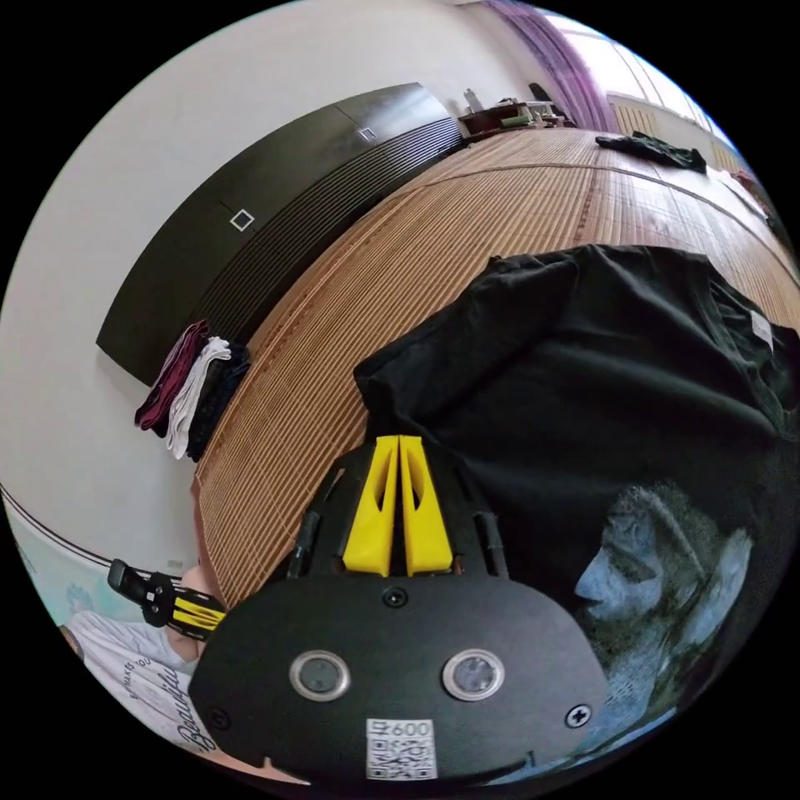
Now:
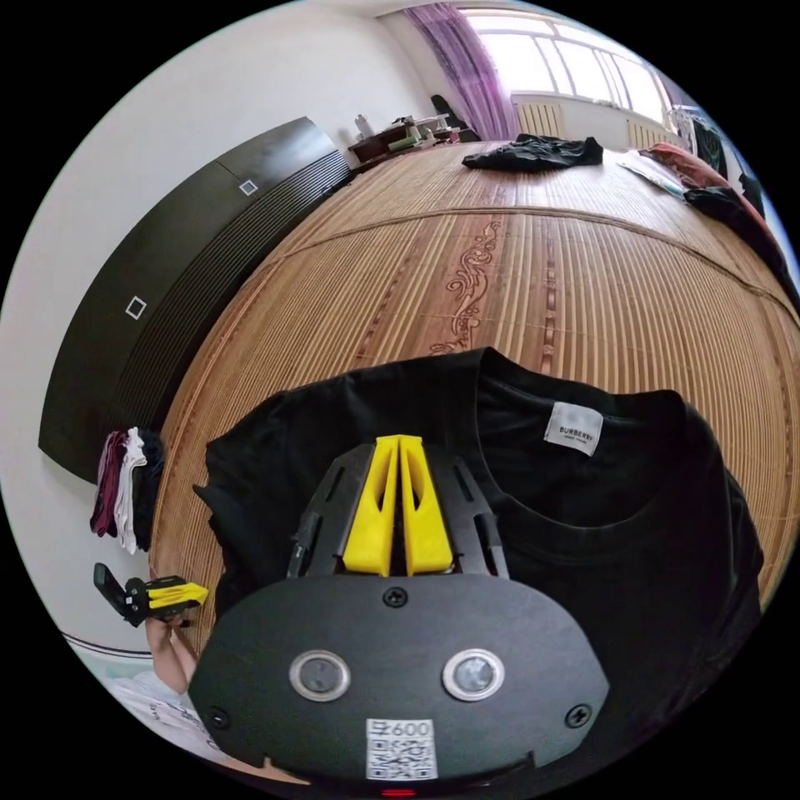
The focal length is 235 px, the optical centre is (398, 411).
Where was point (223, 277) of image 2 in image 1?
[339, 208]
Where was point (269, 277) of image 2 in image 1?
[409, 199]
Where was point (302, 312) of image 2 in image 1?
[479, 211]
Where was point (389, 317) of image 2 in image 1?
[597, 219]
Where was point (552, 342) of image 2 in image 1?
out of view
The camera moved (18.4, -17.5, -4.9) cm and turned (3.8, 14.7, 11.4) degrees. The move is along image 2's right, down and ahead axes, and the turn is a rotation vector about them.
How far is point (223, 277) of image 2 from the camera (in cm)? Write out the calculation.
In image 1: (339, 208)
Lens distortion: too large to triangulate
Depth: about 88.7 cm
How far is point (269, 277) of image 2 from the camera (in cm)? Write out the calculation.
In image 1: (409, 199)
Lens distortion: too large to triangulate
Depth: about 64.0 cm
